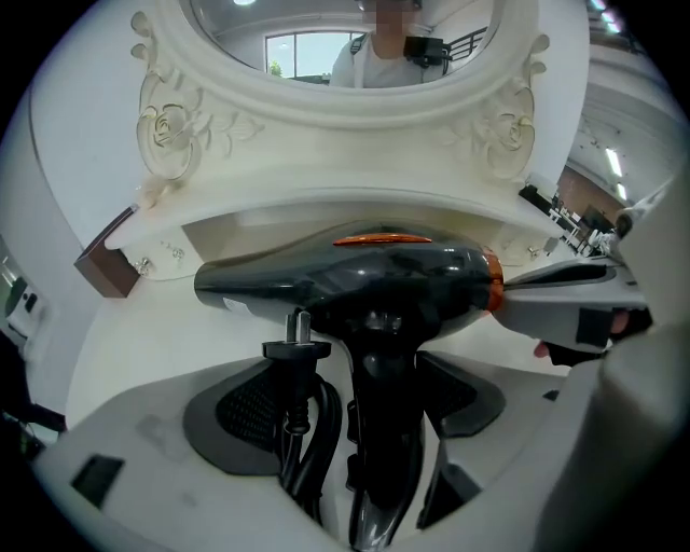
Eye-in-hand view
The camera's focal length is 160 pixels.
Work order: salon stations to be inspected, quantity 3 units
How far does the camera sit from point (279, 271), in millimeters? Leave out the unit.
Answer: 91
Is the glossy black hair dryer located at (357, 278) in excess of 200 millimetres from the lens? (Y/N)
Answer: N
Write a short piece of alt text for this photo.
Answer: Black hair dryer at an ornate cream vanity
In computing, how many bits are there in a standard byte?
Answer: Eight bits
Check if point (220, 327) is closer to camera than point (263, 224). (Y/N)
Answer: Y
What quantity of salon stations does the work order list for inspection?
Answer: The work order lists 3 units for inspection.
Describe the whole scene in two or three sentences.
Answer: A black hair dryer with orange trim is held up by its handle and bundled cord in front of a cream dressing table with carved roses. A mirror above the table reflects a person in a light top and a window behind them. The gripper's grey jaws with dark pads fill the lower part of the view, and a bright room with ceiling lights is visible to the right.
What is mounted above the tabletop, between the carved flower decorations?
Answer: A mirror
